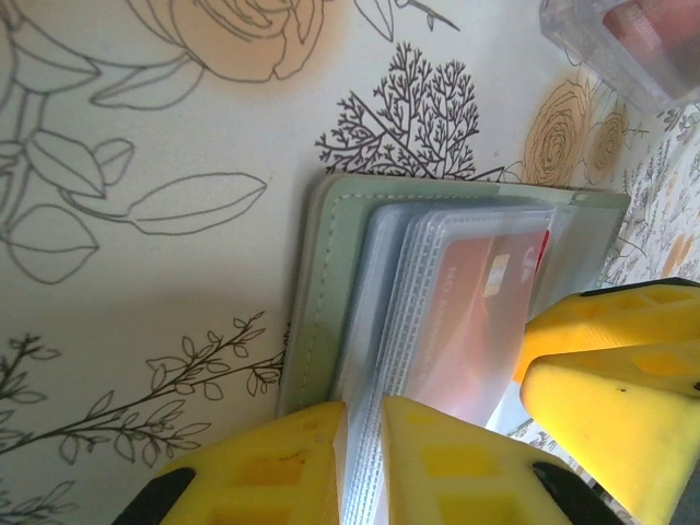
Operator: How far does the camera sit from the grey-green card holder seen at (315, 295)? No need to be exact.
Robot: 79 mm
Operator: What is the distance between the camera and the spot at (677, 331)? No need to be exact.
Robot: 124 mm
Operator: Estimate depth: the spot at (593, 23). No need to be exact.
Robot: 102 mm
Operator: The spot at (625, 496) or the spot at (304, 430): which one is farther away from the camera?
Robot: the spot at (625, 496)
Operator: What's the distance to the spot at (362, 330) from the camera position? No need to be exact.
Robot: 87 mm
